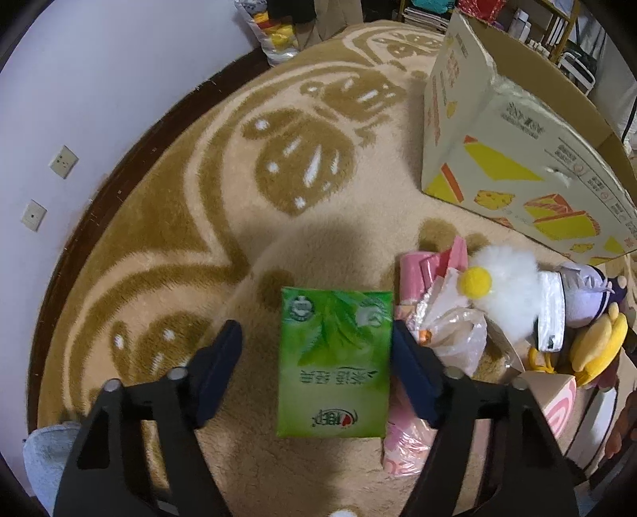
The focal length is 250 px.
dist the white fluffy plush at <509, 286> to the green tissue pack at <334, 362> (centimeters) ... 9.6
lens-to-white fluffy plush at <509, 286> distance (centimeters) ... 9.7
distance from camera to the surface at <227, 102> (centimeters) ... 21.6
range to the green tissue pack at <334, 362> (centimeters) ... 9.9
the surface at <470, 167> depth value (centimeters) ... 11.8
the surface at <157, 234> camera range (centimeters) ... 16.3
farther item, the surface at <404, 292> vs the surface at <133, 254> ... surface at <133, 254>
